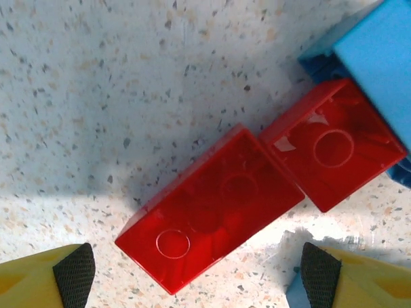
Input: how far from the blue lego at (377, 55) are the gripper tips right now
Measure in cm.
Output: My estimate: 8.2cm.
